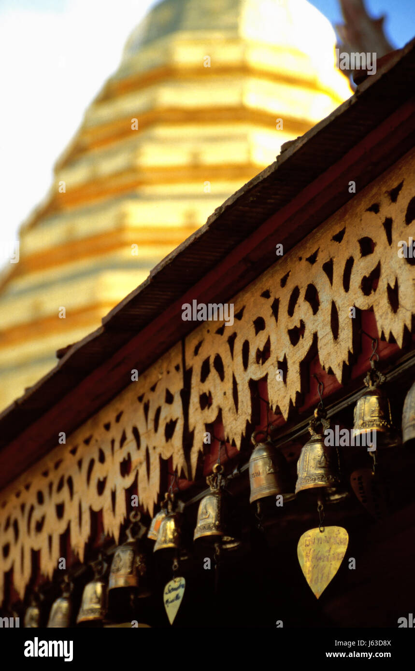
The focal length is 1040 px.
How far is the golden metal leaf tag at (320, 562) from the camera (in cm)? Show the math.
Edge pixels: (343, 527), (313, 594)
True size ≈ 24.9 cm
Size in pixels = √((343 − 313)² + (594 − 527)²) = 73 px
Distance = focal length × true size / size in pixels = 1040 × 24.9 / 73 = 354.7 cm
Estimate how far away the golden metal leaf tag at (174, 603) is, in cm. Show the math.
Edge pixels: (182, 576), (170, 624)
True size ≈ 20.9 cm
Size in pixels = √((182 − 170)² + (624 − 576)²) = 49 px
Distance = focal length × true size / size in pixels = 1040 × 20.9 / 49 = 443.6 cm
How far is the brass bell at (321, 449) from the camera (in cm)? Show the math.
Edge pixels: (315, 409), (336, 502)
True size ≈ 33.0 cm
Size in pixels = √((336 − 315)² + (502 − 409)²) = 95 px
Distance = focal length × true size / size in pixels = 1040 × 33.0 / 95 = 361.3 cm
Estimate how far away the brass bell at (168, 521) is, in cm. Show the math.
Edge pixels: (169, 493), (155, 552)
True size ≈ 25.3 cm
Size in pixels = √((169 − 155)² + (552 − 493)²) = 61 px
Distance = focal length × true size / size in pixels = 1040 × 25.3 / 61 = 431.3 cm
